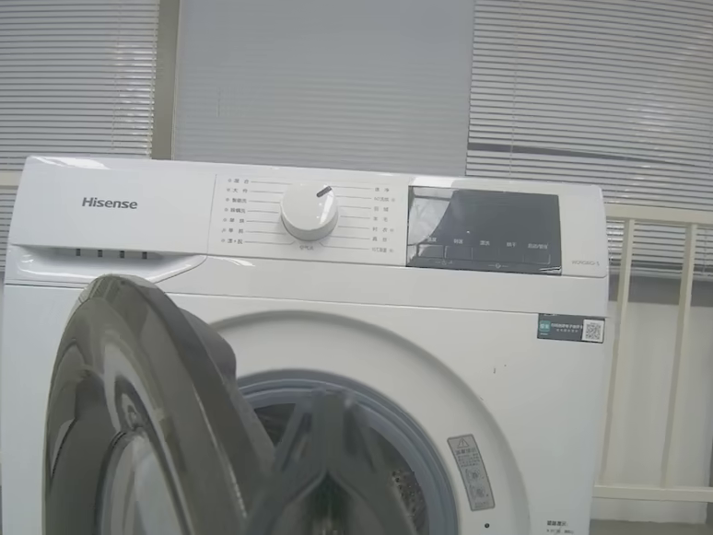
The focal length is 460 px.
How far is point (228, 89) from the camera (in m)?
1.257
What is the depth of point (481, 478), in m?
0.457
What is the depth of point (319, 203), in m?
0.436
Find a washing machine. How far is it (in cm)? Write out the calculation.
Pixel: (396, 288)
Edges: (1, 408), (601, 421)
Size in pixels = √((601 − 1)² + (421 − 408)²) = 600 px
Physical size ≈ 58.8 cm
Depth = focal length × physical size ÷ size in pixels = 460 × 58.8 ÷ 600 = 45.1 cm
